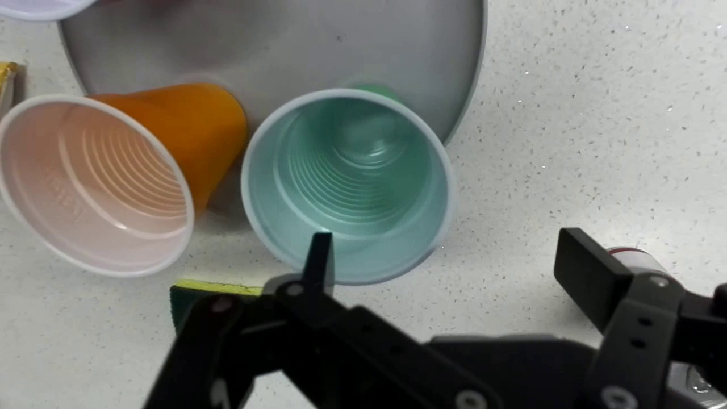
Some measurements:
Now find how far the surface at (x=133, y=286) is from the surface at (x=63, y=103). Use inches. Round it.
9

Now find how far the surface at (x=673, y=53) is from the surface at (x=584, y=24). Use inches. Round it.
2

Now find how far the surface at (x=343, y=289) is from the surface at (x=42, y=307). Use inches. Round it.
11

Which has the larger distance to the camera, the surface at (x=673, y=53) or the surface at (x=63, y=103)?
surface at (x=673, y=53)

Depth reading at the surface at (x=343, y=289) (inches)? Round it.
14

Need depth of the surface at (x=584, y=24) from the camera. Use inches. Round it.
10

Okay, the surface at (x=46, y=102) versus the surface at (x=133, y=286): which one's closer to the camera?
surface at (x=46, y=102)

